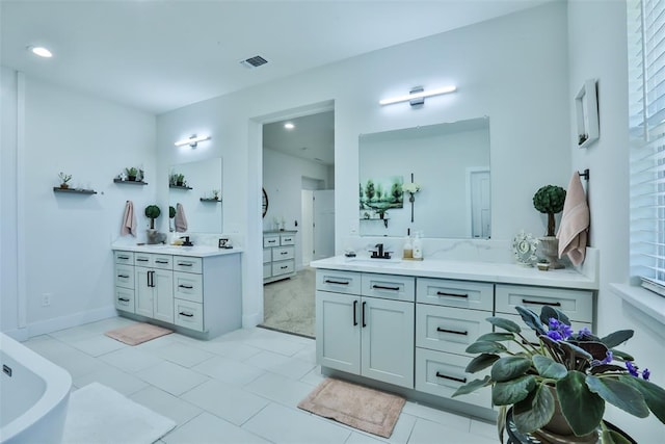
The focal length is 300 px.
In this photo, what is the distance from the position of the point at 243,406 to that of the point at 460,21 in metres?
3.27

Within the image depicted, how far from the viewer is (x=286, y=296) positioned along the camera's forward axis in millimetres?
4914

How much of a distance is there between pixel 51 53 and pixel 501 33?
3.95m

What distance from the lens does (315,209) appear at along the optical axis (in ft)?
26.8

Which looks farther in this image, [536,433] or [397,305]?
[397,305]

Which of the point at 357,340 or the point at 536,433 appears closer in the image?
the point at 536,433

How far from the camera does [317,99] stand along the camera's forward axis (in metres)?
3.05

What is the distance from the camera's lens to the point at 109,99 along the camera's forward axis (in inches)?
152

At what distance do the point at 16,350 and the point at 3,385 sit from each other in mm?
178

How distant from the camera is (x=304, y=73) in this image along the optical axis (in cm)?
313

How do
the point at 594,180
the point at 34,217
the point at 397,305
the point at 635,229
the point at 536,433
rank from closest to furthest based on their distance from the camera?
the point at 536,433, the point at 635,229, the point at 594,180, the point at 397,305, the point at 34,217

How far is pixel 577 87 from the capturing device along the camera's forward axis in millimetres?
1889

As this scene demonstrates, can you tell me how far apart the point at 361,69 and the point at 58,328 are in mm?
4337

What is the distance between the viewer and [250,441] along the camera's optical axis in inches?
66.8

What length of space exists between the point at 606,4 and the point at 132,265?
4.71 meters

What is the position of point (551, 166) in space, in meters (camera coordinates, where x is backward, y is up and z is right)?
(-2.12, 0.39, 1.56)

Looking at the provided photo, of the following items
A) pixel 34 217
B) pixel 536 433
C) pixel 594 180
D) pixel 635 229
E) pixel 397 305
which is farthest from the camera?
pixel 34 217

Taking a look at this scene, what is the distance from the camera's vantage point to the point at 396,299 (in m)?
2.06

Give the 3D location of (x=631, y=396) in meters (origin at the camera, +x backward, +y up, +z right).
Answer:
(-0.61, -0.36, 0.61)

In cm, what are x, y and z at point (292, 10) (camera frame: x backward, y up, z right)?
(-223, 158, -30)

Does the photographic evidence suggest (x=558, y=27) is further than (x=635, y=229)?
Yes

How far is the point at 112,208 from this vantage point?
393cm

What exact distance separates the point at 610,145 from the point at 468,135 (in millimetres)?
1059
